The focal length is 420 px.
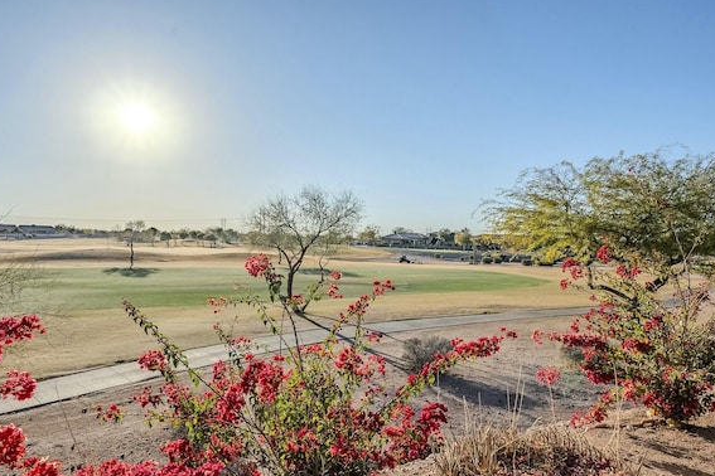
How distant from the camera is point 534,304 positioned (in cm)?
2773

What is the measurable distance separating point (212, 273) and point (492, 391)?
42.2 metres

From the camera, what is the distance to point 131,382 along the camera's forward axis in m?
10.5

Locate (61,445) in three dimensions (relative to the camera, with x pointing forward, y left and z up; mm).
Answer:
(6821, 4998, -3500)

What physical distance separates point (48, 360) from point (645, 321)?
599 inches

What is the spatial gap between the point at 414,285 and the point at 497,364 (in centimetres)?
2863

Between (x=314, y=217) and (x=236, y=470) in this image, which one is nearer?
(x=236, y=470)

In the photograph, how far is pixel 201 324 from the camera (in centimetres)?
1872

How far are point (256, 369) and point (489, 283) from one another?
43.5 m

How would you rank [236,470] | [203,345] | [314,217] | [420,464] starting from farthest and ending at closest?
[314,217]
[203,345]
[420,464]
[236,470]

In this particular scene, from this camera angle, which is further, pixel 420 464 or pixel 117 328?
pixel 117 328

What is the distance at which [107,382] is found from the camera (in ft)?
34.1

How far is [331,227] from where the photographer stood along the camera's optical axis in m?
27.2

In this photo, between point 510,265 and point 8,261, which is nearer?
point 8,261

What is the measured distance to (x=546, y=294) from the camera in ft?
116

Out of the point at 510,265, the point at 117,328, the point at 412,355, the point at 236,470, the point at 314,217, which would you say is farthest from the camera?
the point at 510,265

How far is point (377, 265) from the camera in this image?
71.9m

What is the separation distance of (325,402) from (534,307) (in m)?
24.7

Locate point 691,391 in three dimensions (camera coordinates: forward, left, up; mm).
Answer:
(6104, -4803, -2211)

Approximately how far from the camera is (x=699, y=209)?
13.8 meters

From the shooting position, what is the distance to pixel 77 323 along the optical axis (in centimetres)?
1850

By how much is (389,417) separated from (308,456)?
94 cm

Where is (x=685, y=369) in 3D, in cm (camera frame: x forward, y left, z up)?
(608, -469, -189)
